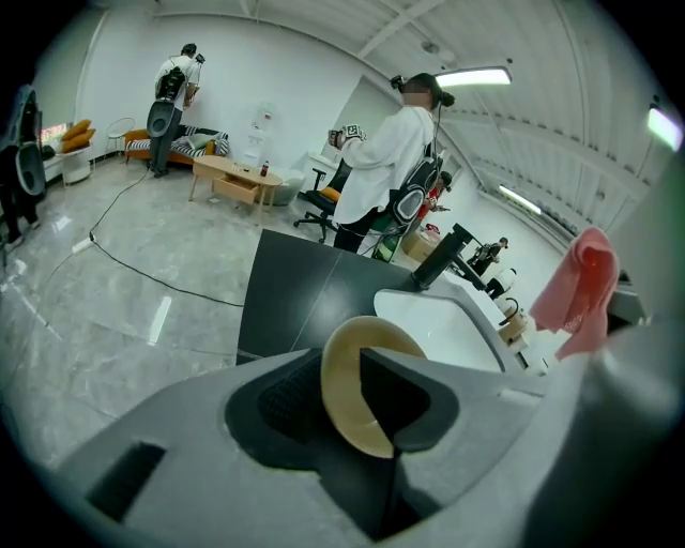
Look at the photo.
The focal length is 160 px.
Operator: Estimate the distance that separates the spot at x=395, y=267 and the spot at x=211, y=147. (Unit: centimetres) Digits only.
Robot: 266.7
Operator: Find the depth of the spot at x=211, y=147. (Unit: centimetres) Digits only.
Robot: 145.5
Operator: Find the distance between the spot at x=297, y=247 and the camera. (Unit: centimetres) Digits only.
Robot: 26.9
